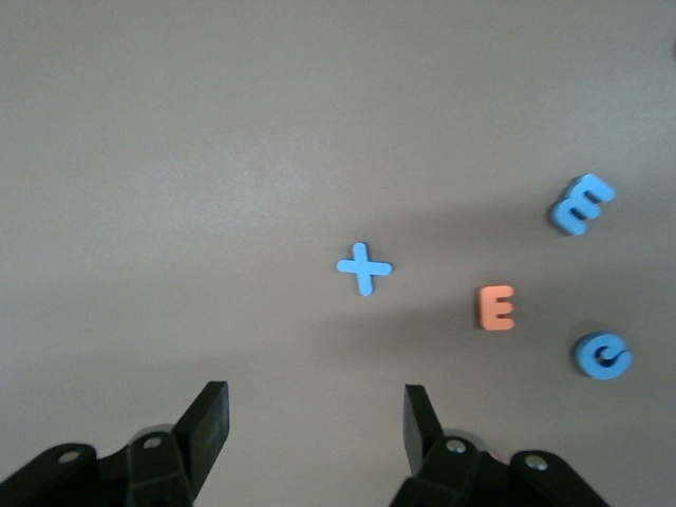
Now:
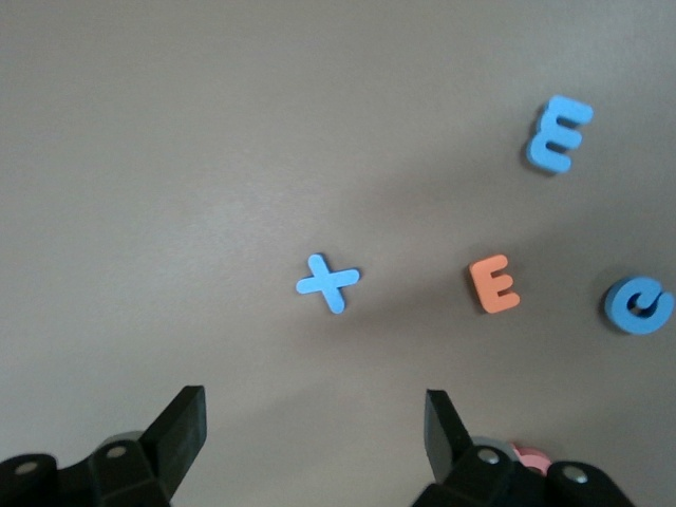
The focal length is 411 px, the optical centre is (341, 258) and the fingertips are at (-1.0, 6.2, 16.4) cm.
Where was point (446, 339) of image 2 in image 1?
[444, 342]
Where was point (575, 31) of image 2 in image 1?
[620, 127]
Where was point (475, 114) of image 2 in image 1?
[522, 169]
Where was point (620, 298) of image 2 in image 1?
[591, 346]
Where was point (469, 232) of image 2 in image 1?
[488, 261]
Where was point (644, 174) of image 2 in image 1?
[639, 254]
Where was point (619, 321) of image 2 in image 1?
[584, 364]
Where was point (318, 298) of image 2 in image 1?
[352, 279]
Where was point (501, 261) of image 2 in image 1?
[507, 291]
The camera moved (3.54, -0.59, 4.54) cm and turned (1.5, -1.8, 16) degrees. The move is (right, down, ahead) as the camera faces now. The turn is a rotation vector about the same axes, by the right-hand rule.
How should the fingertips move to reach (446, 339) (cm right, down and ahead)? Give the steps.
In image 1: (444, 342)
Lens distortion: small
Without the rotation = (444, 342) rotated by (-1.5, 1.8, -16) degrees = (479, 320)
Parallax in x = 479 - 446 = 33 px
Pixels from centre = 479 - 341 = 138 px
Depth = (focal length * move right - pixels from centre * move ahead) / parallax = (411 * 3.54 - 138 * 4.54) / 33 = (1454.94 - 626.52) / 33 = 828.42 / 33 = 25.1 cm
Right of the camera = (x - centre x) * depth / focal length = (446 - 341) * 25.1 / 411 = 6.4 cm
Down from the camera = (y - centre y) * depth / focal length = (339 - 258) * 25.1 / 411 = 4.9 cm
Offset = (right, down, depth) - fingertips = (6.4, 4.9, 25.1) - (-1.0, 6.2, 16.4) = (7.4, -1.3, 8.7) cm
If I closed now, would that point be between the fingertips? no
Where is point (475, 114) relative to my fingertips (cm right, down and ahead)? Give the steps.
In image 1: (522, 169)
Lens distortion: small
Without the rotation = (522, 169) rotated by (-1.5, 1.8, -16) degrees = (506, 131)
Parallax in x = 506 - 475 = 31 px
Pixels from centre = 506 - 341 = 165 px
Depth = (focal length * move right - pixels from centre * move ahead) / parallax = (411 * 3.54 - 165 * 4.54) / 31 = (1454.94 - 749.1) / 31 = 705.84 / 31 = 22.8 cm
Right of the camera: about 7.6 cm
Down from the camera: about -8.1 cm
Offset = (right, down, depth) - fingertips = (7.6, -8.1, 22.8) - (-1.0, 6.2, 16.4) = (8.6, -14.3, 6.4) cm
If I closed now, would that point be between the fingertips? no
